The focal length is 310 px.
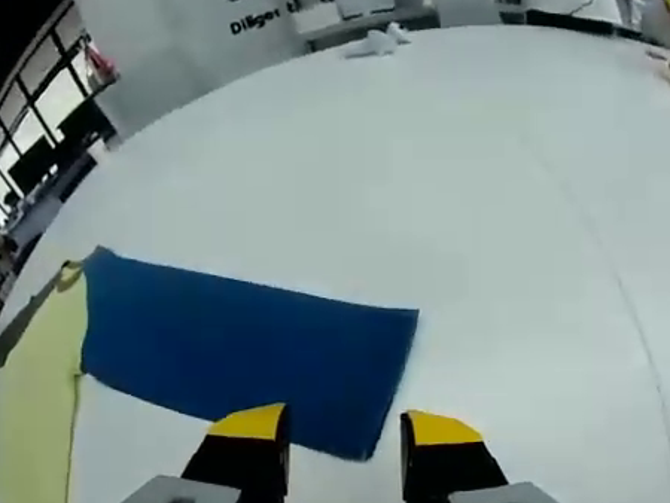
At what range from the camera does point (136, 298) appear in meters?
0.27

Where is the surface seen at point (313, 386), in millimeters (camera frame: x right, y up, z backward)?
(-12, -75, -165)

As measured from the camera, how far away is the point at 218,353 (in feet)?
0.65

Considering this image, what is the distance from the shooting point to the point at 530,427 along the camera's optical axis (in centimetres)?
11.2

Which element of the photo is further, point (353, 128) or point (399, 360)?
point (353, 128)

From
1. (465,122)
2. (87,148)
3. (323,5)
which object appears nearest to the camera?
(465,122)

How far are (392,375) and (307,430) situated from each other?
5.4 cm

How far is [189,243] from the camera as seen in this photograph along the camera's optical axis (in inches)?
11.91

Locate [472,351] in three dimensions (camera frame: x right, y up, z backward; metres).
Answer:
(0.073, -0.053, -0.150)

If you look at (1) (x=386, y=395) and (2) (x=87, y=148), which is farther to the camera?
(2) (x=87, y=148)

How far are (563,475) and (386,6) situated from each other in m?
2.31

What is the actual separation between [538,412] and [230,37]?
278.7 centimetres

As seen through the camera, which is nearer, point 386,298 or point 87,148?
point 386,298

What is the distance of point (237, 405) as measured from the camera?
168 millimetres

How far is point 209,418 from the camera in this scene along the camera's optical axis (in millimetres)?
167

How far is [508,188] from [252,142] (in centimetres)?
34.6

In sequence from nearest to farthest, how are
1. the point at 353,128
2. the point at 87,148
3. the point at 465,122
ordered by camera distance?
1. the point at 465,122
2. the point at 353,128
3. the point at 87,148

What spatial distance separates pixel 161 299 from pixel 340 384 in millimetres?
188

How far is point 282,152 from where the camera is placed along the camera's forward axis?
1.211ft

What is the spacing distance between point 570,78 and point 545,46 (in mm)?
224

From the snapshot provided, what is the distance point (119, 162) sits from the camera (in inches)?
29.09

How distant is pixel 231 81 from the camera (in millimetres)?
2273

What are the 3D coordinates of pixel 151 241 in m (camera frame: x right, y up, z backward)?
(-0.223, 0.014, -0.337)
